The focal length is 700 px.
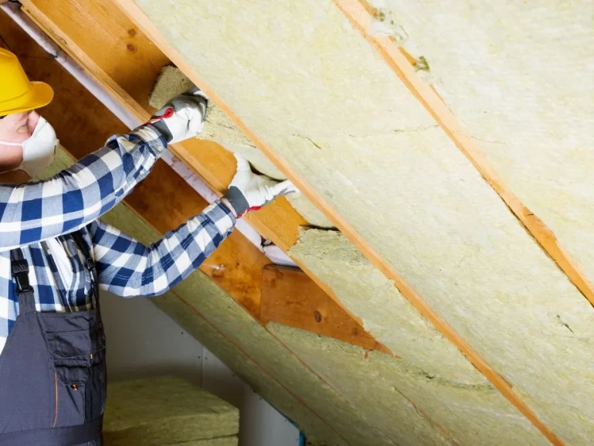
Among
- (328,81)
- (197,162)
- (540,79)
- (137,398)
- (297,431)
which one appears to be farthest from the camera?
(297,431)

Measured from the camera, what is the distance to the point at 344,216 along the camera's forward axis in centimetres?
174

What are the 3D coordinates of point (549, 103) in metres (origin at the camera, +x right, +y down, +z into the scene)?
(0.35, -0.17, 0.99)

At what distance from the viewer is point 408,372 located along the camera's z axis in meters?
2.36

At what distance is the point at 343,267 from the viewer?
197cm

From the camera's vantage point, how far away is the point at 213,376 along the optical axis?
398 centimetres

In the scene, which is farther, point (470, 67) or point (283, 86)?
point (283, 86)

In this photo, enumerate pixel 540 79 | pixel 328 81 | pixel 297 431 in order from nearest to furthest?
pixel 540 79 → pixel 328 81 → pixel 297 431

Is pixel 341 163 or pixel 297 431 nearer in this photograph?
pixel 341 163

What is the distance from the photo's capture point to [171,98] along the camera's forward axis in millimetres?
1873

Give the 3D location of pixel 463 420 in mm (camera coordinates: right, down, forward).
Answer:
(570, 677, 2429)

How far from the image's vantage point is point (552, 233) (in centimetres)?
128

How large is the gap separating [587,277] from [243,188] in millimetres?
981

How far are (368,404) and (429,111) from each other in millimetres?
1990

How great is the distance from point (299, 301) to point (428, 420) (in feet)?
2.22

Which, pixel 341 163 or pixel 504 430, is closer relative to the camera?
pixel 341 163

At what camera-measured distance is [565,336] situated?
1547 mm

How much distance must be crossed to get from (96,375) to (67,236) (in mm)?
361

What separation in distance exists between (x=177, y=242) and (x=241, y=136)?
376mm

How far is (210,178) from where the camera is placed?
2.08 metres

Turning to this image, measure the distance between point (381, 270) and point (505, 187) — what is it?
2.19 ft

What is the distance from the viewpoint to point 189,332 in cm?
385

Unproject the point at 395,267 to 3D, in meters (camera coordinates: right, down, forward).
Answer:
(0.25, 0.11, 1.79)
